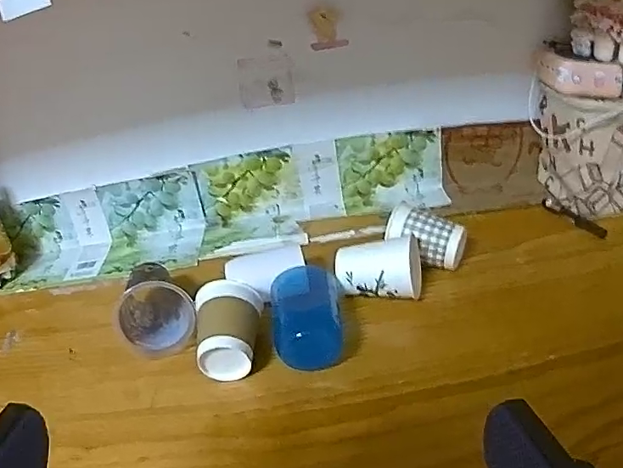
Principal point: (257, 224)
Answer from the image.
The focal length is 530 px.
- What is the camera-relative position of the blue tumbler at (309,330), in centimetres, with the axes x right, y down, z forward?
= (3.8, 7.1, 47.5)
